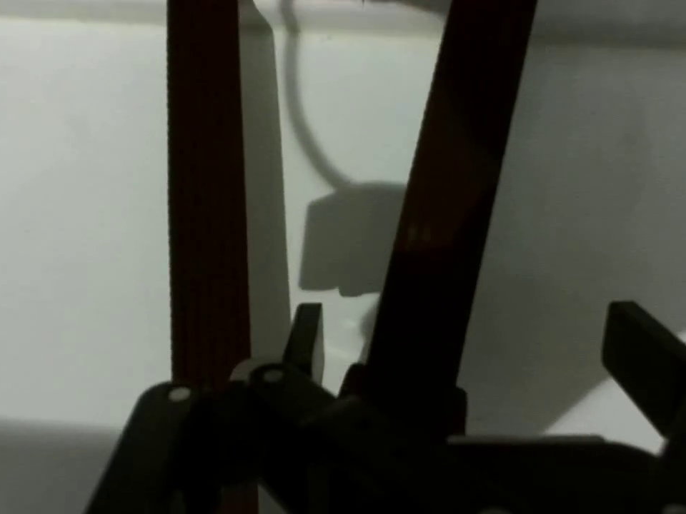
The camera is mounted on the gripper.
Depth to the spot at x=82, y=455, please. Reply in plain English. About 199 millimetres from the camera.
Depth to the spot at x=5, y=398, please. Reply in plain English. About 205 millimetres from the camera.
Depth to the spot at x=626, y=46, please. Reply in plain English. About 204 millimetres from the camera.
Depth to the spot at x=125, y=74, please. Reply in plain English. About 221 millimetres from the camera.
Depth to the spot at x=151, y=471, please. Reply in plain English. About 86 millimetres from the camera.
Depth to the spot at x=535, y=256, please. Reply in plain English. About 199 millimetres from the camera.
